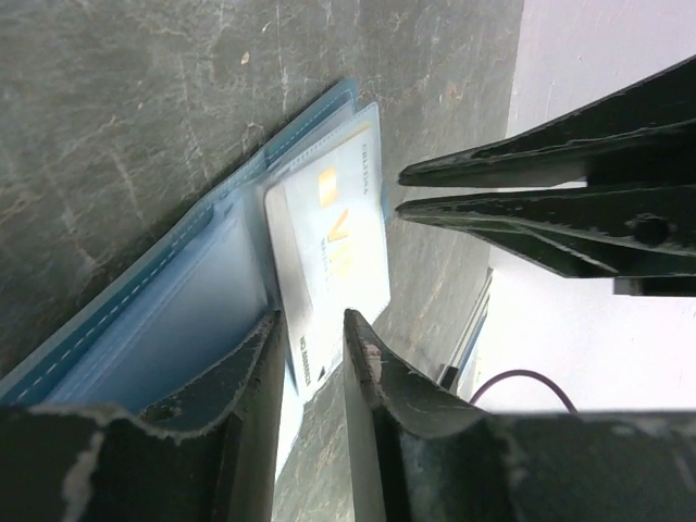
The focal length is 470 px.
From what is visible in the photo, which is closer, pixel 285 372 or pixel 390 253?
pixel 285 372

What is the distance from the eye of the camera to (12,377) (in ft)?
0.263

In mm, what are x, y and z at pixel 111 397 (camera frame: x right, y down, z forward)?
(-52, 30, 99)

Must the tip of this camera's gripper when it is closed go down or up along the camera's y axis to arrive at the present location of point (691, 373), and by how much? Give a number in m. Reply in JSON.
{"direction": "down", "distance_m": 0.121}

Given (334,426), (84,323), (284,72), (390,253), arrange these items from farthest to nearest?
(390,253)
(334,426)
(284,72)
(84,323)

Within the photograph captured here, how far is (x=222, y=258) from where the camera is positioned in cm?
12.2

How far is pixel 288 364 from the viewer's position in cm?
15.6

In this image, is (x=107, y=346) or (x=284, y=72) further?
(x=284, y=72)

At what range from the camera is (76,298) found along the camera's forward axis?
8.9 cm

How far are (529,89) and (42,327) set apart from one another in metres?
0.574

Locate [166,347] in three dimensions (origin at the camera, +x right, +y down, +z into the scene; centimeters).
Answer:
(-4.4, 2.1, 11.1)

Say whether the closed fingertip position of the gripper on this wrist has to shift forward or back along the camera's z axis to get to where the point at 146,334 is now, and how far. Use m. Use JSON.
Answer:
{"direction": "back", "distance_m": 0.044}

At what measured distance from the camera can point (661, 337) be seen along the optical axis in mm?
604

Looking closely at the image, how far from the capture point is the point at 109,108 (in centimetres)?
8.8

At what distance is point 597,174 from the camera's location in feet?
0.557

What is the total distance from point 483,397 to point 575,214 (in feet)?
2.191

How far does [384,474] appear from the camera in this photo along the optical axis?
0.064m

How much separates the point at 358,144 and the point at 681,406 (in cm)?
67.5

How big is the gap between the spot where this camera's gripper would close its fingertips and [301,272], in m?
0.016

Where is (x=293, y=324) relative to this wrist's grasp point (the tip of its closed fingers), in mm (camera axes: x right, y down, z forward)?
(-6, 2, 4)

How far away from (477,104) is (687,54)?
258 mm

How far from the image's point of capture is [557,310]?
0.654 metres

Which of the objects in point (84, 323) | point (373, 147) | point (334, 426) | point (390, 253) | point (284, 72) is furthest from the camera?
point (390, 253)

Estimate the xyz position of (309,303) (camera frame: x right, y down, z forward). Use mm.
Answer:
(-13, 14, 158)

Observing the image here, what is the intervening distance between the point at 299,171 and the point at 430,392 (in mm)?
76

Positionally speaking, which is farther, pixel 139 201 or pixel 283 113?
pixel 283 113

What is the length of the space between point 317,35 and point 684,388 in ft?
2.230
